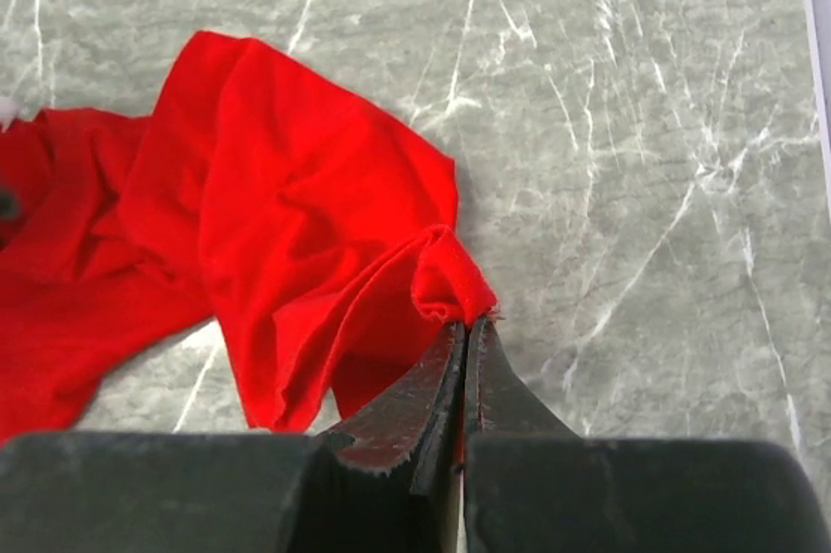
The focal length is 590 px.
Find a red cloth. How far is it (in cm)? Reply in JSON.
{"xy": [274, 205], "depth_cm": 33.2}
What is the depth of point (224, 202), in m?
0.338
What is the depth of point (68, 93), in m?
0.399
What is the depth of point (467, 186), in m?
0.392
